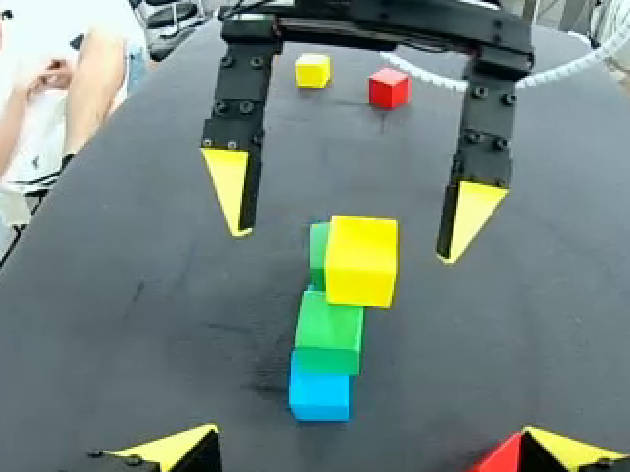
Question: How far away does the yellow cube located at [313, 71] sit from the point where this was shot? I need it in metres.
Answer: That's 0.435 m.

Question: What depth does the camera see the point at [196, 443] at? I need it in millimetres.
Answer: Looks like 90 mm.

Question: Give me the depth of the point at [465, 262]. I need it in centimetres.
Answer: 27.6 cm.

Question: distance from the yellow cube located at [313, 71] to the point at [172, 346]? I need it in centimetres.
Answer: That's roughly 32.5 cm.

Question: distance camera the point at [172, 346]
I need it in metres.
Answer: Looks like 0.254 m.

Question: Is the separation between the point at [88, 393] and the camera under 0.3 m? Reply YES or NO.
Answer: YES

